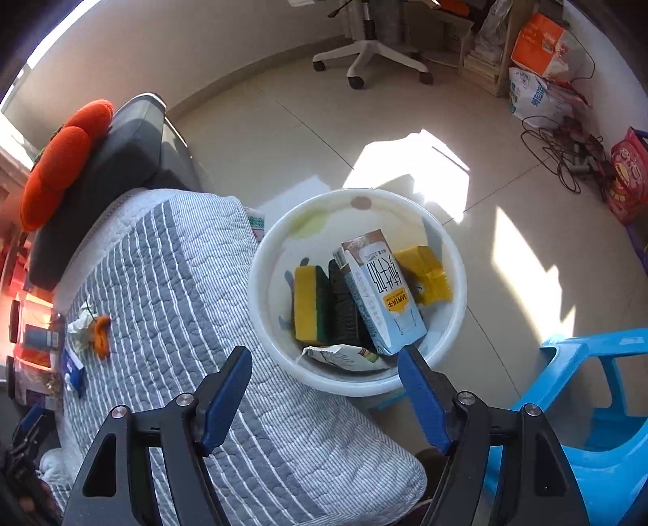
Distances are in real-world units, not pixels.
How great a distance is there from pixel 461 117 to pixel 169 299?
997 millimetres

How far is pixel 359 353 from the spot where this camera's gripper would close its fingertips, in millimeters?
112

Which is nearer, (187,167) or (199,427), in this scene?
(199,427)

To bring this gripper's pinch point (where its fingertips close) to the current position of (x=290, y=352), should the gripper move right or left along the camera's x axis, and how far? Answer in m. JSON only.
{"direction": "left", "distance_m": 0.031}

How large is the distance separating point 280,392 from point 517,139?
3.406 ft

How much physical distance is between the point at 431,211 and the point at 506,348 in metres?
0.36

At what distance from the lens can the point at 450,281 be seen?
0.20m

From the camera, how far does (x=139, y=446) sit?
0.05 m

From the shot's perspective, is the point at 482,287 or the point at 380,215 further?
the point at 482,287

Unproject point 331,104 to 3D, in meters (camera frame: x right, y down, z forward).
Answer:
(0.022, -0.679, 0.762)

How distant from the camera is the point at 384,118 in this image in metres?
0.69

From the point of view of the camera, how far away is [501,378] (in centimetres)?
39.9

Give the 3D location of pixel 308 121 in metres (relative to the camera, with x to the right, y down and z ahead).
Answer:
(-0.060, -0.569, 0.740)

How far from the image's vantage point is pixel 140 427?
0.06m

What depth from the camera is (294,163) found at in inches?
26.54

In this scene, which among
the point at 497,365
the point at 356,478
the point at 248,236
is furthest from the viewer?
the point at 497,365

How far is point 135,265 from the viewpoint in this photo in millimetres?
305

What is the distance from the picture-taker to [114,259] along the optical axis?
1.027 feet

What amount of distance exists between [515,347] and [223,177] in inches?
36.86

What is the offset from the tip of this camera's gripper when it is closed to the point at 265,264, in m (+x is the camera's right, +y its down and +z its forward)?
(-0.056, -0.055, 0.093)

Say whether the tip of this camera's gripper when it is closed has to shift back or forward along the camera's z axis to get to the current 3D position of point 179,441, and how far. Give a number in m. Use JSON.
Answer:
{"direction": "back", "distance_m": 0.078}

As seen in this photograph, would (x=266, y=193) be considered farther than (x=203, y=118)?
No

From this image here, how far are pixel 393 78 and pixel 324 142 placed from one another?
560 millimetres

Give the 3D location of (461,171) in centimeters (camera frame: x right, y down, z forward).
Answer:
(38.0, -31.6, 57.3)

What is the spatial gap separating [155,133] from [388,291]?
667mm

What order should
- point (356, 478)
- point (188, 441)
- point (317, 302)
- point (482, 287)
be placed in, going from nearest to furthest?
point (188, 441)
point (356, 478)
point (317, 302)
point (482, 287)

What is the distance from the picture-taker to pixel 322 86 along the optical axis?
2.707 feet
